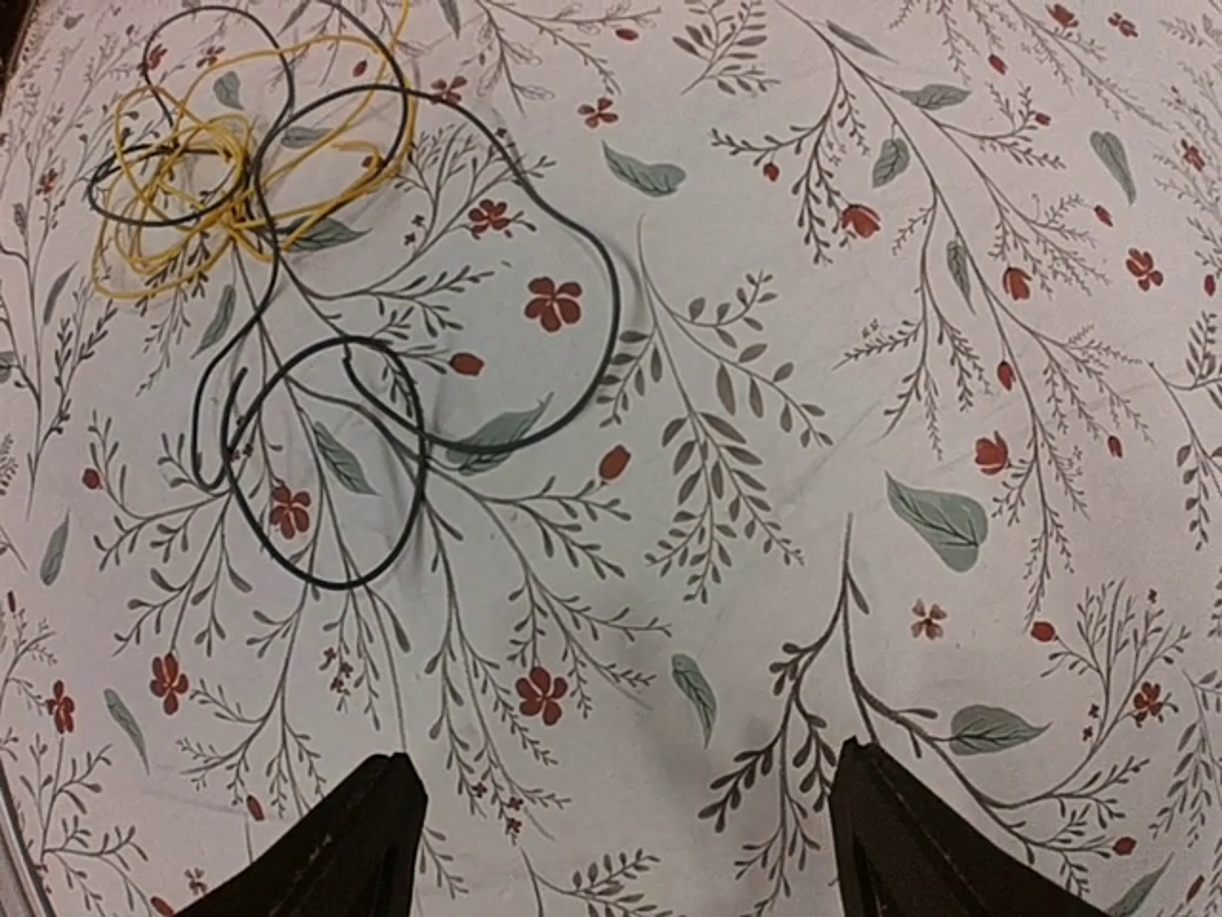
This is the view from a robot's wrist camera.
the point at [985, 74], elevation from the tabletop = 0 cm
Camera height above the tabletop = 16 cm
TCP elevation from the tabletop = 6 cm
